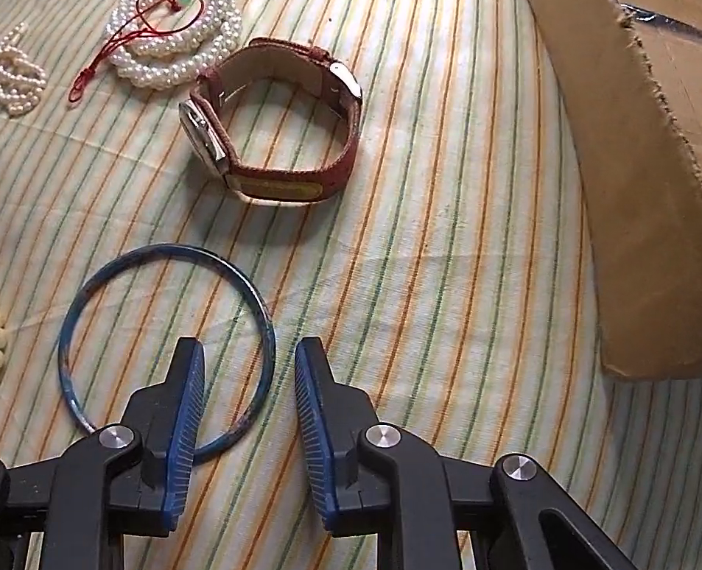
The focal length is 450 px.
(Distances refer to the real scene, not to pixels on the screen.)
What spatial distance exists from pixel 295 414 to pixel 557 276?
0.297 ft

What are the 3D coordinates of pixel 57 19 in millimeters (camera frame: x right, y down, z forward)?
(-148, -139, 169)

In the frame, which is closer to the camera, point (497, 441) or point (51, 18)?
point (497, 441)

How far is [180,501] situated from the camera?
7.2 centimetres

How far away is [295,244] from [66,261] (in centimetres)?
8.0

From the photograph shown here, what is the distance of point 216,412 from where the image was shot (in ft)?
0.403

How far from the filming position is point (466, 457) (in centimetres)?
12.1

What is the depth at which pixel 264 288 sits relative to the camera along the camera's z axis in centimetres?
13.3

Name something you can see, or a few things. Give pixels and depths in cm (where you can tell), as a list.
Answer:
- open cardboard box (701,98)
- red-strap watch (276,128): 14.8 cm
- blue bangle (166,347)

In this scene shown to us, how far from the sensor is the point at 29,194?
0.461 feet

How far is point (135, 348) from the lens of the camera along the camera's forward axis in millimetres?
127

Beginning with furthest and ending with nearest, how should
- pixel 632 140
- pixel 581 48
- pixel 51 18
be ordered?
pixel 51 18
pixel 581 48
pixel 632 140

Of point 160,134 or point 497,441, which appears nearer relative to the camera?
point 497,441

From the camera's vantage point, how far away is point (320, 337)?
0.424ft

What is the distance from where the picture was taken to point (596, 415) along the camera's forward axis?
0.123 meters

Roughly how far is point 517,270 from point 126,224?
0.422ft

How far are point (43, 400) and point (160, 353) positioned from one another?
0.153 ft

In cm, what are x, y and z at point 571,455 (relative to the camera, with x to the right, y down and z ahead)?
(7.0, 5.2, 12.0)
